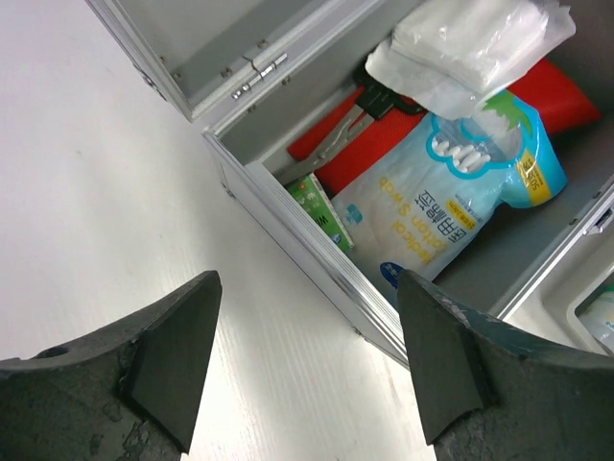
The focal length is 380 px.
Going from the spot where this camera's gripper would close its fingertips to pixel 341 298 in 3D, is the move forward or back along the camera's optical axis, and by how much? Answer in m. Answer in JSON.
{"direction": "forward", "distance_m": 0.088}

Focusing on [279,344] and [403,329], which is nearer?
[403,329]

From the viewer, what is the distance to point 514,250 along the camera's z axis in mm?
212

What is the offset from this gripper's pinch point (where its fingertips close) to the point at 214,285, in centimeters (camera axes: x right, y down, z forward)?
(-3.4, 0.1, -1.2)

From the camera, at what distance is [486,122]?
227 millimetres

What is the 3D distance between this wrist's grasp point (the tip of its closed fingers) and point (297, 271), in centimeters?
12.8

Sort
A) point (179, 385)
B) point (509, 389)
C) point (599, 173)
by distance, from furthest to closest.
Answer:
point (599, 173) > point (179, 385) > point (509, 389)

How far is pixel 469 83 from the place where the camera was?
0.223 metres

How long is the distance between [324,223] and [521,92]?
0.159 meters

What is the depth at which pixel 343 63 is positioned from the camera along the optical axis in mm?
230

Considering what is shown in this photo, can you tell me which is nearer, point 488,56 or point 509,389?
point 509,389

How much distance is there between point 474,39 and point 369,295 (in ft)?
0.568

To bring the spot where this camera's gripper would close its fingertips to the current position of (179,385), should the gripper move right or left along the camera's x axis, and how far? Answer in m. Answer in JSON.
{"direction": "left", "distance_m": 0.034}

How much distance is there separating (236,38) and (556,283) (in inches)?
12.02

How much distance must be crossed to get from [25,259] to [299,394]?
20.9 cm

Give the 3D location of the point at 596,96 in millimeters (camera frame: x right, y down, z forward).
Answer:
(202, -95, 263)

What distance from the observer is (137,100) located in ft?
0.876

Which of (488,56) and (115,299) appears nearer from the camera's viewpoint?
(488,56)

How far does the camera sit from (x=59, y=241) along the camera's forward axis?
252mm

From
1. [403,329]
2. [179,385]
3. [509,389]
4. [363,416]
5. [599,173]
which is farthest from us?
[363,416]

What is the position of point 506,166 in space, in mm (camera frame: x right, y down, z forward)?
(115, -38, 221)

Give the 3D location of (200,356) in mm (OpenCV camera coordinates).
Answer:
(-36, 41, 121)

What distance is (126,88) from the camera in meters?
0.266

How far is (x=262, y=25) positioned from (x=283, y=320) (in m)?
0.189

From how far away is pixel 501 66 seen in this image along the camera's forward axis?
8.72 inches

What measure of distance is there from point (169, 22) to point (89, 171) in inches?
5.62

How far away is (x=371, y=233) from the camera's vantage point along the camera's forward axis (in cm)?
25.4
